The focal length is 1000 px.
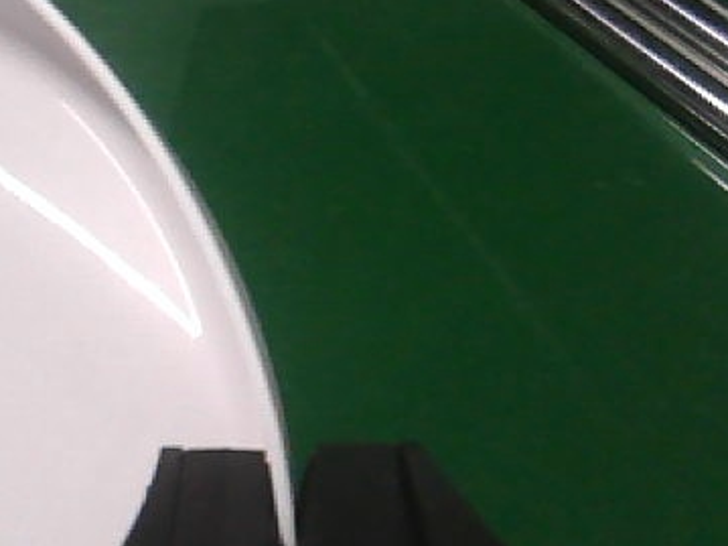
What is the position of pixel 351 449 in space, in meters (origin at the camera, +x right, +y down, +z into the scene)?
(-0.001, 0.019, 0.108)

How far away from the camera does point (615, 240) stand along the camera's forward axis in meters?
0.469

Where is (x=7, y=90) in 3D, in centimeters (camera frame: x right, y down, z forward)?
(-4.9, -2.5, 13.5)

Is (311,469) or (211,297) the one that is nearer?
(311,469)

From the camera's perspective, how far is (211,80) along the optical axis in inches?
21.32

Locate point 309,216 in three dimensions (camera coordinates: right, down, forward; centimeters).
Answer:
(-2.7, -2.8, 48.7)

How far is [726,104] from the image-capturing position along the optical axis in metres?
0.513

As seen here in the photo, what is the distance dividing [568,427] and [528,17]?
0.246 metres

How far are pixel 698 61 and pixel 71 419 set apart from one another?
46.2 centimetres

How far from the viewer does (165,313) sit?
134mm

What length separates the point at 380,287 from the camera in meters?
0.462

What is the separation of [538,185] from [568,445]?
0.135 m

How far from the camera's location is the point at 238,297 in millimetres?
130

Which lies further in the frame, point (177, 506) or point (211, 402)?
point (211, 402)

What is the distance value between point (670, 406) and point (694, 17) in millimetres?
235

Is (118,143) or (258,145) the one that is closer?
(118,143)

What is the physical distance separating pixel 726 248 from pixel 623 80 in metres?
0.118

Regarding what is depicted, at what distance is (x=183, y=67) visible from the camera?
1.795ft

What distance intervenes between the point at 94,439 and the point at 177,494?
0.045 meters

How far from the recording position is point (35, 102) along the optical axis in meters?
0.135

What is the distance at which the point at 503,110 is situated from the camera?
0.519m

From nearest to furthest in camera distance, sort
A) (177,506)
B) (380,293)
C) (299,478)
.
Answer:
(177,506) < (299,478) < (380,293)

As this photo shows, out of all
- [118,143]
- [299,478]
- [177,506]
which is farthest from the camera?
[299,478]
